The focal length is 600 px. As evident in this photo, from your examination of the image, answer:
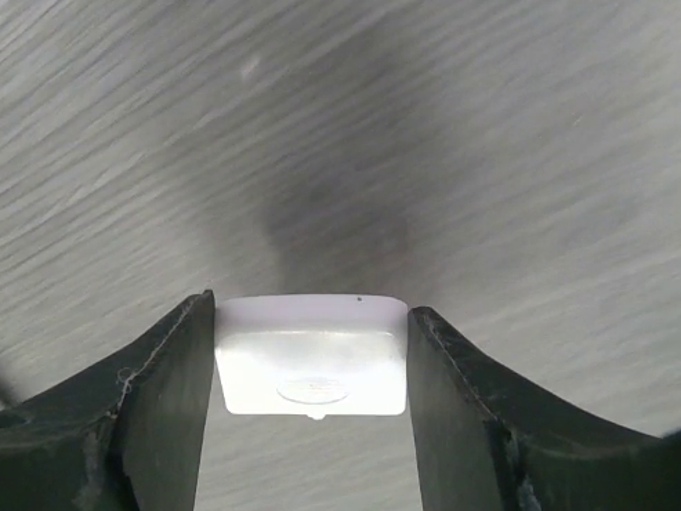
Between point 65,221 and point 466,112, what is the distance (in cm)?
12.4

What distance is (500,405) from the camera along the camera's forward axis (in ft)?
0.278

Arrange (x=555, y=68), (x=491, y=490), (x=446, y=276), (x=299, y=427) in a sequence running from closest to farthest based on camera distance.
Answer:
1. (x=491, y=490)
2. (x=555, y=68)
3. (x=446, y=276)
4. (x=299, y=427)

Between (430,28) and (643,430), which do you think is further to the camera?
(643,430)

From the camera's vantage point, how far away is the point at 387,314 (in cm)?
14.8

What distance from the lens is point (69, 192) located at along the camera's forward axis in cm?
17.7

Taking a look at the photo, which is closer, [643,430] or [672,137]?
[672,137]

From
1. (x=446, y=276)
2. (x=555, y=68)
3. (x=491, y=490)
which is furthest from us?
(x=446, y=276)

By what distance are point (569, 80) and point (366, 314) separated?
0.238ft

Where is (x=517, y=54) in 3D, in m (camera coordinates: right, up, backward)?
(0.041, 0.047, -0.139)

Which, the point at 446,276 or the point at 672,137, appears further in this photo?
the point at 446,276

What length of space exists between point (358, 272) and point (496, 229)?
40 mm

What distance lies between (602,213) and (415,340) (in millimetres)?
59

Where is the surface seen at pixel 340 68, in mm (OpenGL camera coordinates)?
(0, 46, -148)

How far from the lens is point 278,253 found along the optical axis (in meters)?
0.172

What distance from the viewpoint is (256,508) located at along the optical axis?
218 mm

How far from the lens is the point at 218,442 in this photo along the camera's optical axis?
0.207m

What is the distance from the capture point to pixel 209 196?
16.9 cm

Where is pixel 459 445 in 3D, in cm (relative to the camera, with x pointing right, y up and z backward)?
(1.7, -2.7, -8.7)

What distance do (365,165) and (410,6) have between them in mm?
40

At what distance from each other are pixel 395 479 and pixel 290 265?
83mm

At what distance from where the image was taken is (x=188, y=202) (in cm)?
17.1

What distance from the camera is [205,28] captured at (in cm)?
15.0
